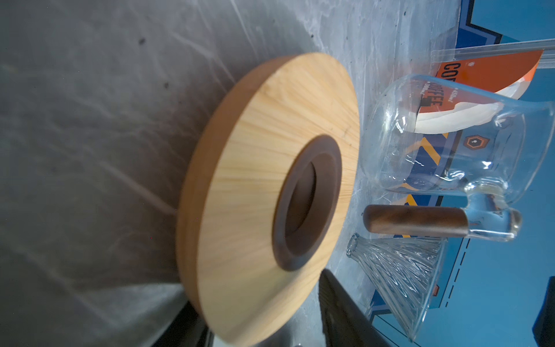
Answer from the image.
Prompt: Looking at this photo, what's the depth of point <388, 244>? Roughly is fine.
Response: 0.22 metres from the camera.

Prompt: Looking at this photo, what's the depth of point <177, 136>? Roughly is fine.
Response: 0.07 metres from the camera.

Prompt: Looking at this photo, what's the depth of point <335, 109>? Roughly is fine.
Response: 0.09 metres from the camera.

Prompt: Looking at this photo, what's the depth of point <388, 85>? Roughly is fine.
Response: 0.21 metres from the camera.

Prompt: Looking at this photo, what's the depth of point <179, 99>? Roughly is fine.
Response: 0.06 metres from the camera.

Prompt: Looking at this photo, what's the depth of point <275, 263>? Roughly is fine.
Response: 0.08 metres from the camera.

